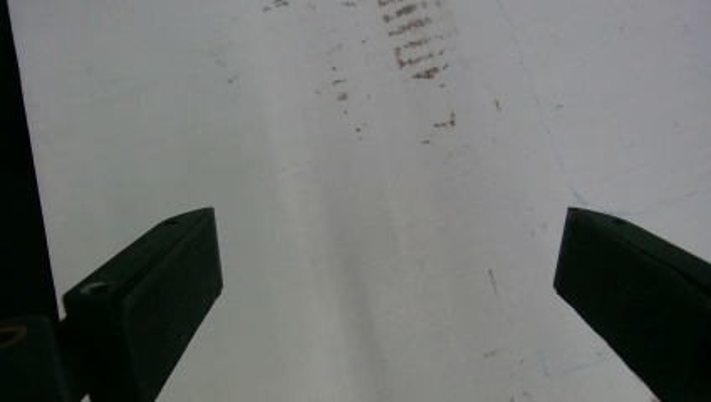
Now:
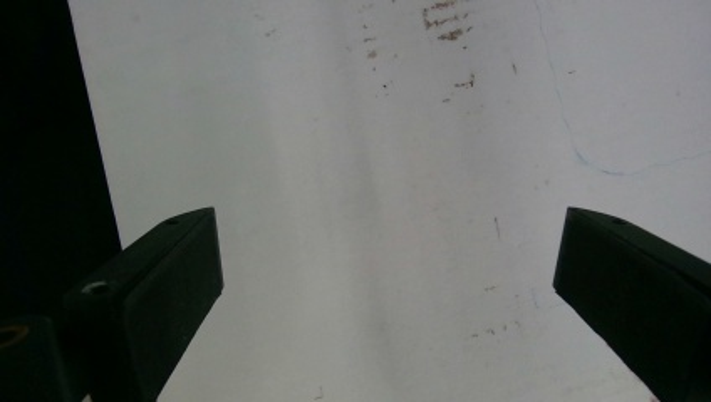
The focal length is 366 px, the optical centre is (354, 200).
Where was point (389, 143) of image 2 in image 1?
[366, 191]
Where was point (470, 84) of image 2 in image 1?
[451, 124]
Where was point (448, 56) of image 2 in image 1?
[425, 95]
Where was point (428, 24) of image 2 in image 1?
[401, 63]
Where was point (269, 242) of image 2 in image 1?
[232, 309]
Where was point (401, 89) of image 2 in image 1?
[376, 132]
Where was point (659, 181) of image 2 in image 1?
[670, 220]
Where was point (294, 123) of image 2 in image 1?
[259, 173]
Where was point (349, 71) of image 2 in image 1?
[319, 115]
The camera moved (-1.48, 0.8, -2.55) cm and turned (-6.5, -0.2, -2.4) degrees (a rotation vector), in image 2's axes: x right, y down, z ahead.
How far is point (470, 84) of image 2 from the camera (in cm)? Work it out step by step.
In image 1: (451, 124)
Lens distortion: small
Corrected for the turn = (451, 124) rotated by (6.5, 0.2, 2.4) degrees = (459, 84)
Shift in x = 459 - 470 = -11 px
Pixels from centre = 459 - 354 = 105 px
Depth = (focal length · move right - pixels from centre · move ahead) / shift = (366 · (-1.48) - 105 · (-2.55)) / (-11) = (-541.68 - (-267.75)) / (-11) = -273.93 / (-11) = 24.9 cm
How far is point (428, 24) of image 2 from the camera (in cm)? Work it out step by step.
In image 1: (401, 63)
Lens distortion: small
Corrected for the turn = (401, 63) rotated by (6.5, 0.2, 2.4) degrees = (412, 16)
Shift in x = 412 - 428 = -16 px
Pixels from centre = 412 - 354 = 58 px
Depth = (focal length · move right - pixels from centre · move ahead) / shift = (366 · (-1.48) - 58 · (-2.55)) / (-16) = (-541.68 - (-147.9)) / (-16) = -393.78 / (-16) = 24.6 cm
